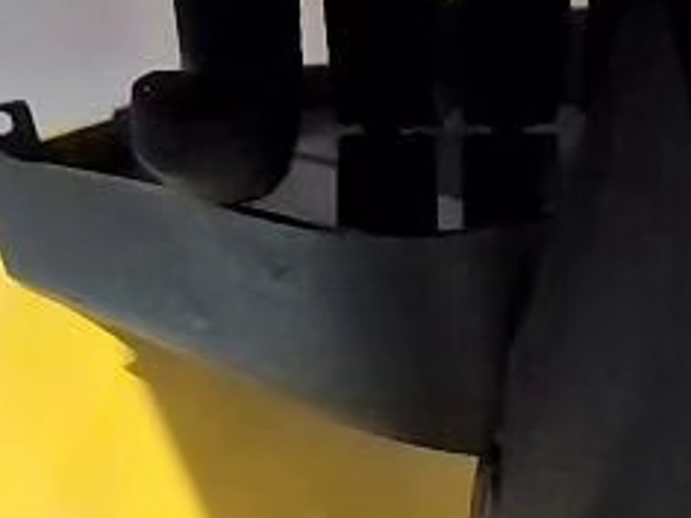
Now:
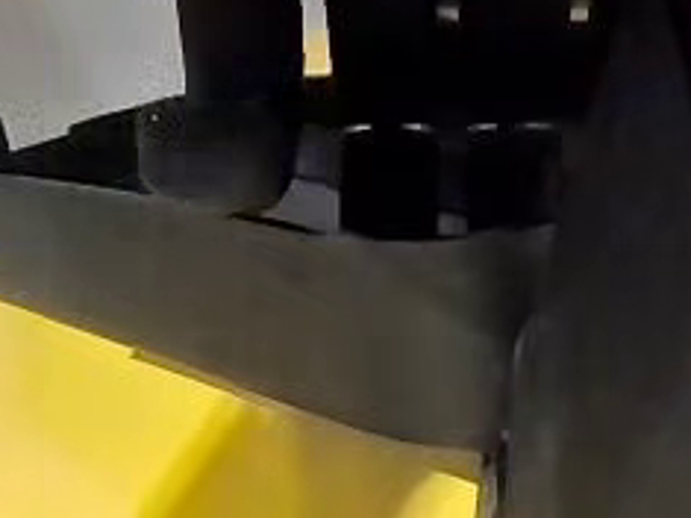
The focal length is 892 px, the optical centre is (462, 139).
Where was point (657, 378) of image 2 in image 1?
on the gripper
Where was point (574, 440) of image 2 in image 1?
on the gripper
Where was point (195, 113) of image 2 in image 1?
on the gripper
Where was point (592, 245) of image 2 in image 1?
on the gripper
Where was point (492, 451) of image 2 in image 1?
on the gripper
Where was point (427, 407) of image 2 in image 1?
on the gripper
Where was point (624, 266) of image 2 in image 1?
on the gripper
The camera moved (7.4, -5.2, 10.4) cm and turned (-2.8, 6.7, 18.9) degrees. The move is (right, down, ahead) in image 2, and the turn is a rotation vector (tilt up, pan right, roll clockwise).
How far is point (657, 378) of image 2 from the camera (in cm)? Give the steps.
Same point in image 1: it moves with the camera, so can't triangulate
Depth by eye ≈ 6.8 cm
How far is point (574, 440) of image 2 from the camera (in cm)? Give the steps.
Same point in image 1: it moves with the camera, so can't triangulate
Depth by eye ≈ 7.6 cm
